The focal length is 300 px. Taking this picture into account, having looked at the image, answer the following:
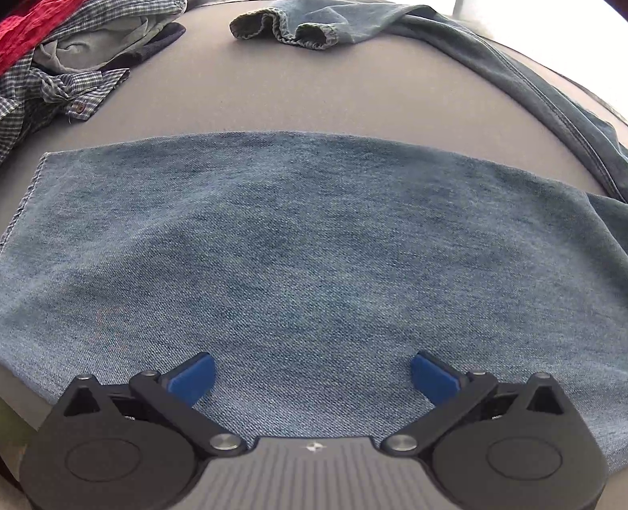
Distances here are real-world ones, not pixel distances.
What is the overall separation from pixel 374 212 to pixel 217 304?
107 millimetres

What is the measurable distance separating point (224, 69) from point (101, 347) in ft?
0.985

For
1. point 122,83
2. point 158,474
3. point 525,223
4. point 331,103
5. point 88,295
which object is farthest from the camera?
point 122,83

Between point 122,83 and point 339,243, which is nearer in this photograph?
point 339,243

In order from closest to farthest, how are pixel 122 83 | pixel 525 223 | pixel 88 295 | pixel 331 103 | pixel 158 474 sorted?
pixel 158 474, pixel 88 295, pixel 525 223, pixel 331 103, pixel 122 83

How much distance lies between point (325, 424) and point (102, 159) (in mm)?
278

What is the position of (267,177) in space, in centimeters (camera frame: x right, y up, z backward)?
(-3.0, 5.1, -19.1)

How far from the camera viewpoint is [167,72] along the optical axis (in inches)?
11.57

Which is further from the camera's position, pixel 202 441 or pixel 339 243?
pixel 339 243

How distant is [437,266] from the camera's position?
168 mm

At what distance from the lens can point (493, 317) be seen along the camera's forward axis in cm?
15.3

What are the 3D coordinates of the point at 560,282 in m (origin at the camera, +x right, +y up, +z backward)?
(0.180, -0.014, -0.164)

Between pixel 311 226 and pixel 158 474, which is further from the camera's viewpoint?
pixel 311 226

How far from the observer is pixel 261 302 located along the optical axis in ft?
0.524

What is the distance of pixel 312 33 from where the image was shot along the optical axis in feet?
0.939

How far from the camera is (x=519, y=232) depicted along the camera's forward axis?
0.179 meters

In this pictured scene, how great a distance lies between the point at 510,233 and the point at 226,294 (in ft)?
0.625

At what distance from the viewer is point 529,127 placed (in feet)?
0.801

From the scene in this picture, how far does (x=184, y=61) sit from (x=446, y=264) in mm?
384

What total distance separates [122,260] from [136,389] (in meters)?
0.121

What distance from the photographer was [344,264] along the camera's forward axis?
16.9 cm

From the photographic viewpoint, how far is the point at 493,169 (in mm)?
194

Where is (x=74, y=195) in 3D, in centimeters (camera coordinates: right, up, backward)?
(-21.0, 5.9, -19.9)
